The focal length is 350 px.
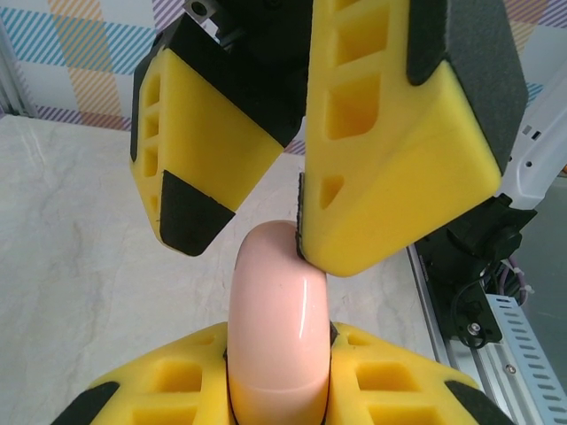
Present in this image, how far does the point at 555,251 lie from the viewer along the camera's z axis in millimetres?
527

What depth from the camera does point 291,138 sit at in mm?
143

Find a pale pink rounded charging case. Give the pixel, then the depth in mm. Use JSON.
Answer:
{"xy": [279, 328], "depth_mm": 61}

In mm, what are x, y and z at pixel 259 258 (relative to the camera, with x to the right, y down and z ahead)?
(-4, 9, 68)

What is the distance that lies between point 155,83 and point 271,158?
48 millimetres

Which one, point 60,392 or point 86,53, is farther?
point 86,53

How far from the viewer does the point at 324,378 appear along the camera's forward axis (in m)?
0.063

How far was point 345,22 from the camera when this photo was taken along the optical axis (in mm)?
61

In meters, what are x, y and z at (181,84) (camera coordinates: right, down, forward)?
(-0.030, -0.040, 0.106)

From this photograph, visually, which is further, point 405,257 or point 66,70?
point 66,70

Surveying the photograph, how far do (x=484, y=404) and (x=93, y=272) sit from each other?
1.430 ft

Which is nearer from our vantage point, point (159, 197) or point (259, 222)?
point (159, 197)

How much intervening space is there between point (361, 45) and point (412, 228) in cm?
3.5

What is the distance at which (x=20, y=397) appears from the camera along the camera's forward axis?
306 millimetres

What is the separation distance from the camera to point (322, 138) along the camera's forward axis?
64 mm

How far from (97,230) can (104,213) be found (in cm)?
3.2

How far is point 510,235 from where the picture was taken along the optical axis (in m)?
0.363

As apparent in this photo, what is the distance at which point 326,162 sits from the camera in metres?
0.063
